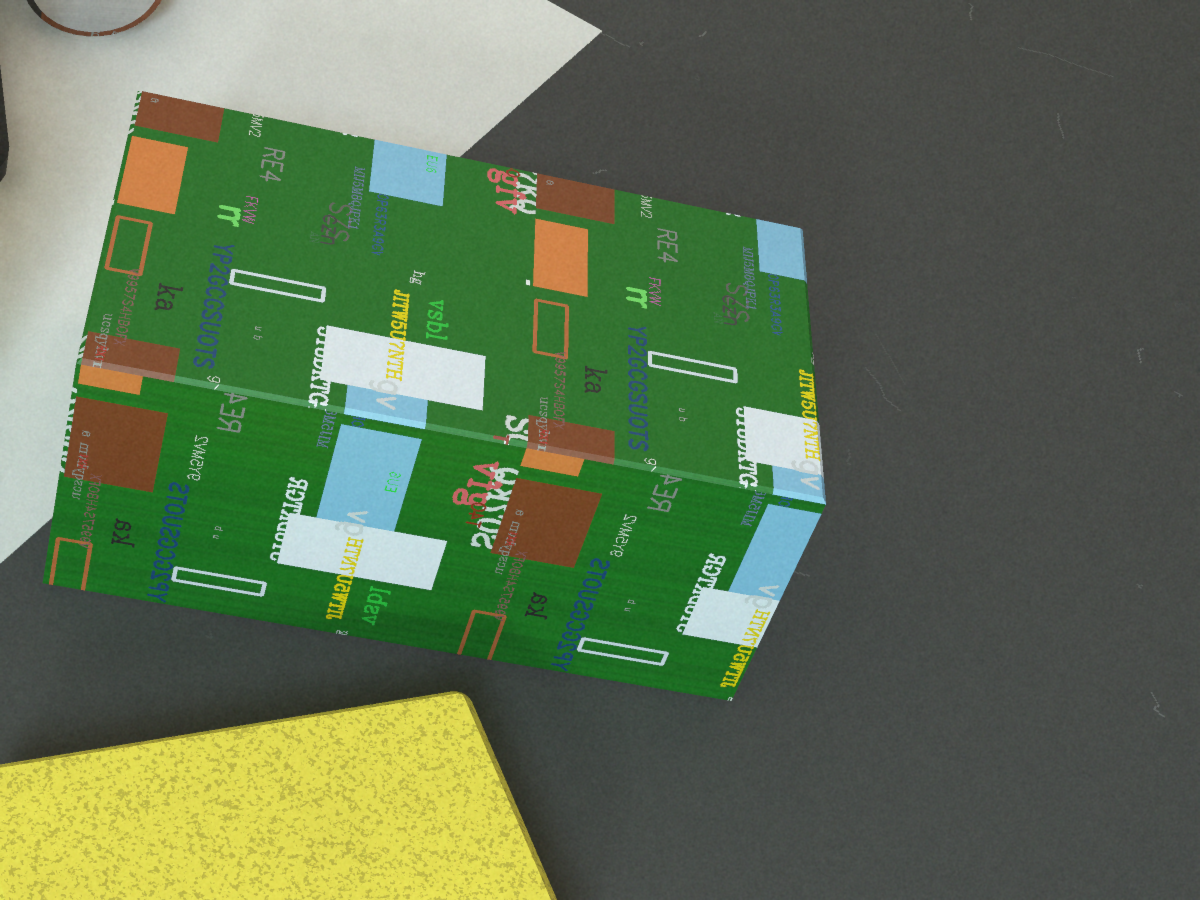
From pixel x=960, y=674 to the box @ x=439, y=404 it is 135 millimeters.
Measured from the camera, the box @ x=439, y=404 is 425 millimeters away.
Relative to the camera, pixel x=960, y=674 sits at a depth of 496 millimeters.
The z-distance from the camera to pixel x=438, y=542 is 441 millimeters.
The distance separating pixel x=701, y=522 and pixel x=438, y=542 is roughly 48 millimeters.
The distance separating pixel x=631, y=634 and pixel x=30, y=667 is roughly 111 millimeters.
